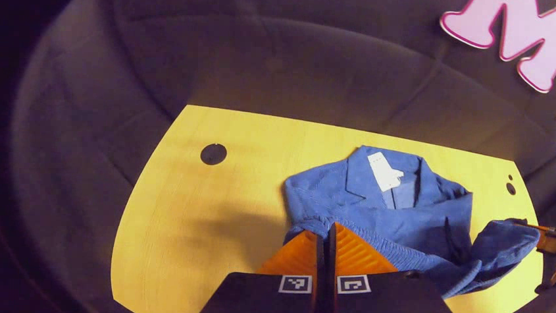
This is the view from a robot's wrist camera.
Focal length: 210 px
Question: What's the distance to the booth wall located at (299, 67) from the camera position?
Answer: 12.8 inches.

Question: How far does the camera sit from the point at (406, 140)?
Answer: 18.8 inches.

Question: How much distance separates the camera from the jacket located at (389, 212)?
Answer: 13.8 inches.

